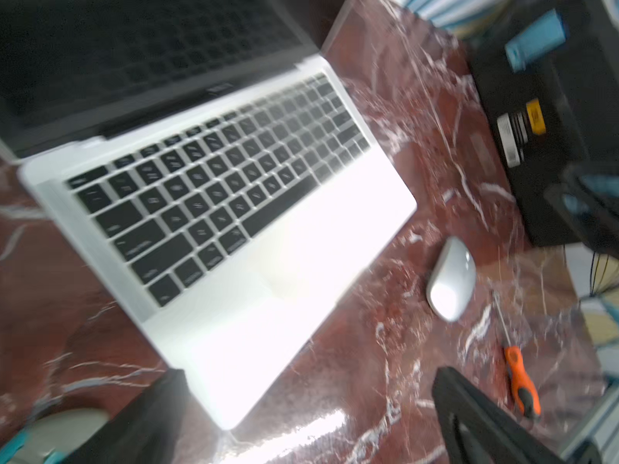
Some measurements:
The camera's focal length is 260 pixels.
depth of point (585, 318)
(in centimetres) 57.7
From the camera, how far is point (332, 92) in centimetres? 31.4
how far between point (527, 299) and point (120, 310)
(in centimetres) 56.7
